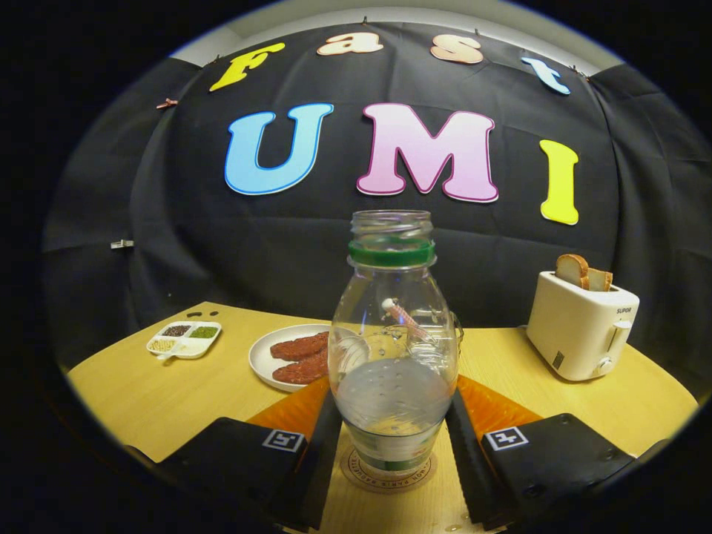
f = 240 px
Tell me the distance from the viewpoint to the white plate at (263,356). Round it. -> 15 inches.
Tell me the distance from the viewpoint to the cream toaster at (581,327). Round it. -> 8 inches.
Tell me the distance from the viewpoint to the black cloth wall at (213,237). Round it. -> 24 inches.
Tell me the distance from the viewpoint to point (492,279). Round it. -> 20 inches.
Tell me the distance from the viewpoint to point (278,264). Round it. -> 23 inches.
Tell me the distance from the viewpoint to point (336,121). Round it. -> 20 inches.
